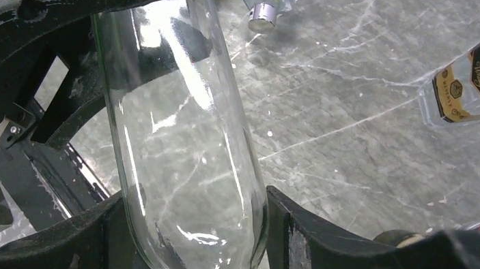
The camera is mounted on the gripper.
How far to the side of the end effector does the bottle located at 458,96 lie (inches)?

Right 10.2 in.

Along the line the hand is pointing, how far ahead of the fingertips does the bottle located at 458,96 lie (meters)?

0.161 m.

